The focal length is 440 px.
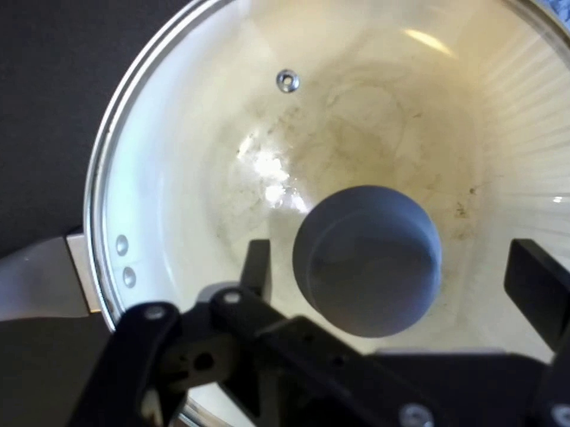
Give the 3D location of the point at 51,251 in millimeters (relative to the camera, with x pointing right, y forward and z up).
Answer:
(-126, 244, -20)

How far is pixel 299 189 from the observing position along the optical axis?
28.2 centimetres

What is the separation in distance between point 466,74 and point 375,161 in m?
0.073

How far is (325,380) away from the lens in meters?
0.079

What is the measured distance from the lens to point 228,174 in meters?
0.275

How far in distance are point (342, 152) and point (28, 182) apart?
202 mm

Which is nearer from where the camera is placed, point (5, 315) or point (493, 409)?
point (493, 409)

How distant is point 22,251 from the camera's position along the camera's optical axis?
0.249 meters

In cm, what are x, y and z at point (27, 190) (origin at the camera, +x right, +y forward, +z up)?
(-16.5, 29.1, 1.5)

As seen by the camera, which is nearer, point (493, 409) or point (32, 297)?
point (493, 409)

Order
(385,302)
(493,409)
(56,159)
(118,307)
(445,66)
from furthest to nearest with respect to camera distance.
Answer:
(56,159)
(445,66)
(118,307)
(385,302)
(493,409)

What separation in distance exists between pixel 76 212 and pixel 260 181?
0.404 feet

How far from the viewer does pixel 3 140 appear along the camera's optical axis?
11.20 inches

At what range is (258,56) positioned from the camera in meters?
0.242

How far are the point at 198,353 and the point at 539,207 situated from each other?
0.225m

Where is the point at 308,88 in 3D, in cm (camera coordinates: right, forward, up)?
(1.4, 26.5, 7.6)

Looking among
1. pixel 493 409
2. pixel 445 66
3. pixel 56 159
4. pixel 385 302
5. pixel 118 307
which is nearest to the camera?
pixel 493 409

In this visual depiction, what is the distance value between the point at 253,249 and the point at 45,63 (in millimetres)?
212

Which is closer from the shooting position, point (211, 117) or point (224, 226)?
point (211, 117)

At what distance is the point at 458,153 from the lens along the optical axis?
0.272 m

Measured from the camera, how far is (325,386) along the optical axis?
7.8 cm

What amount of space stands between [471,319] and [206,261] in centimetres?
17.5

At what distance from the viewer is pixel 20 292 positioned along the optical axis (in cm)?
24.4
